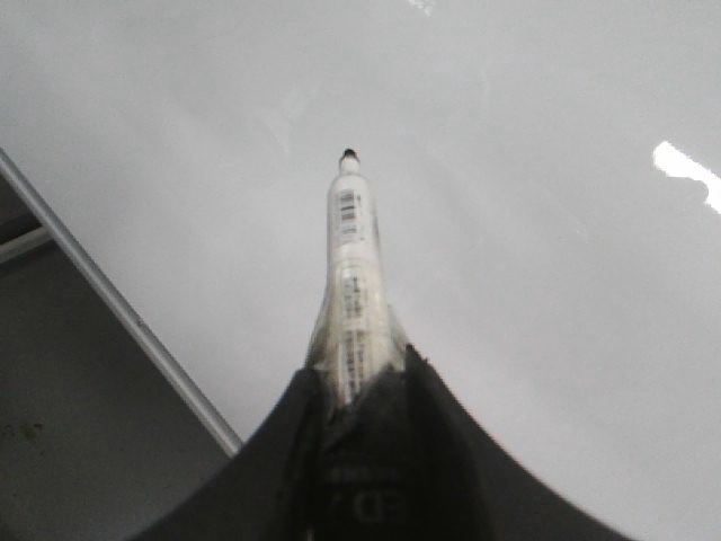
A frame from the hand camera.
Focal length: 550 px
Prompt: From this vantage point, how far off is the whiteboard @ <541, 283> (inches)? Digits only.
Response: 11.3

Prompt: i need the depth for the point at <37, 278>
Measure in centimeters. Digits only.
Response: 115.2

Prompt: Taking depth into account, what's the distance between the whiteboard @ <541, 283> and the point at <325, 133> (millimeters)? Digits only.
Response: 155

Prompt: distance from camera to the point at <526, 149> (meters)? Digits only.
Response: 0.286

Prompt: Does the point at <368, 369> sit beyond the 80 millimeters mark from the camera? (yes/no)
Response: yes

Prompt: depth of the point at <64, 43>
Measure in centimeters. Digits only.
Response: 43.5

